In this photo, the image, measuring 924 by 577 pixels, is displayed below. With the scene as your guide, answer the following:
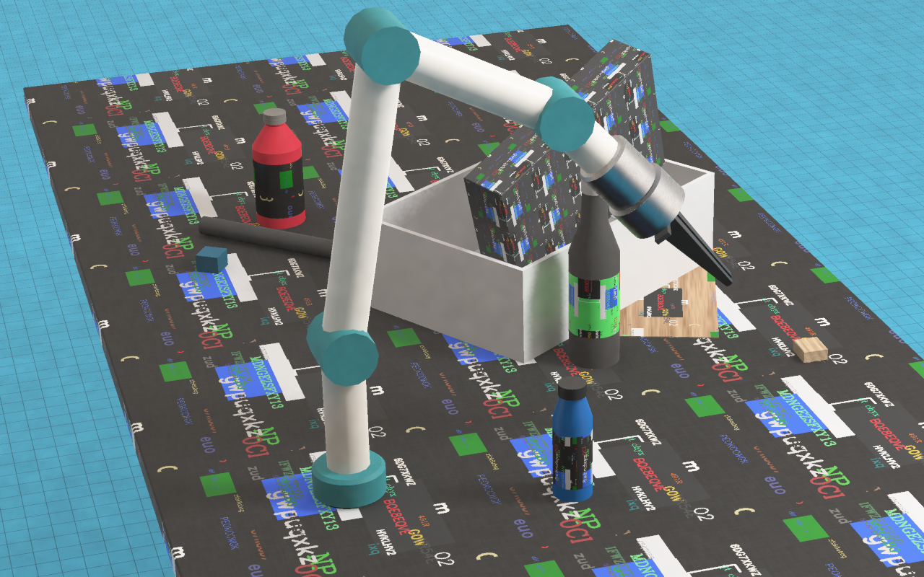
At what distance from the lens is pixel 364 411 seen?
2.323 meters

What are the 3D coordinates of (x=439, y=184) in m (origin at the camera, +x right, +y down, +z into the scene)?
(-0.028, -0.132, 2.833)

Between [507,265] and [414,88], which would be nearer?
[507,265]

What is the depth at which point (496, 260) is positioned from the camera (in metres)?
2.614

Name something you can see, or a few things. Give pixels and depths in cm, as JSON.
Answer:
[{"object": "bottle", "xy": [572, 442], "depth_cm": 231.6}]

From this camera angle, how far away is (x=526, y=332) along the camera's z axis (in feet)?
8.604

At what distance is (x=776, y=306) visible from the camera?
2760mm

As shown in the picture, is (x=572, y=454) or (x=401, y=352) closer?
(x=572, y=454)

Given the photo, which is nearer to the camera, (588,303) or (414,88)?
(588,303)

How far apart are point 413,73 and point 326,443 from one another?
1.360 ft

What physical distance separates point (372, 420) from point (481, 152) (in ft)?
2.688

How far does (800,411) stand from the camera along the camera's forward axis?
2.514 m

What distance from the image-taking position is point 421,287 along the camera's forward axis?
2710mm

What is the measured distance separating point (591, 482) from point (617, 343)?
311 mm

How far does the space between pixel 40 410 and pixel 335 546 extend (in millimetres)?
2223

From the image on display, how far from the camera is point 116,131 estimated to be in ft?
11.034

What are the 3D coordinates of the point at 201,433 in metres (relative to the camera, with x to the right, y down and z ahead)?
(-0.291, 0.163, 2.501)

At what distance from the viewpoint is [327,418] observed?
7.625 feet
